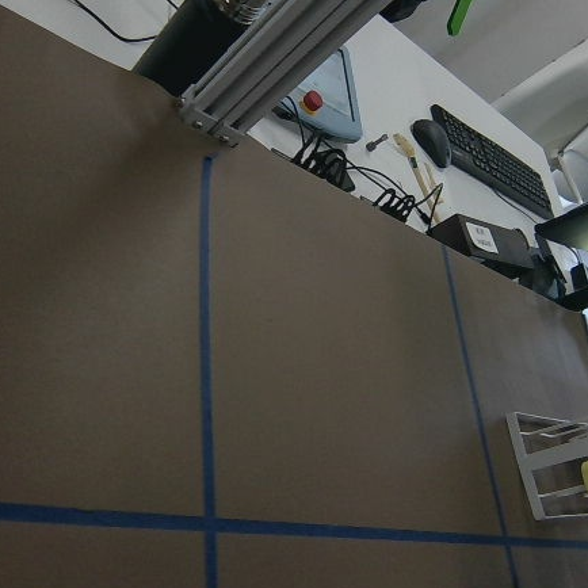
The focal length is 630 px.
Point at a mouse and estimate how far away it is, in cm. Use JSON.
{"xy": [428, 133], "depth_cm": 121.7}
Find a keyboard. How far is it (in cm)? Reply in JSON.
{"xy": [476, 153], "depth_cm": 136.3}
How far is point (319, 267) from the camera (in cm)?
67.7
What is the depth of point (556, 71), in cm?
228.3
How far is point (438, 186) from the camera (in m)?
1.111
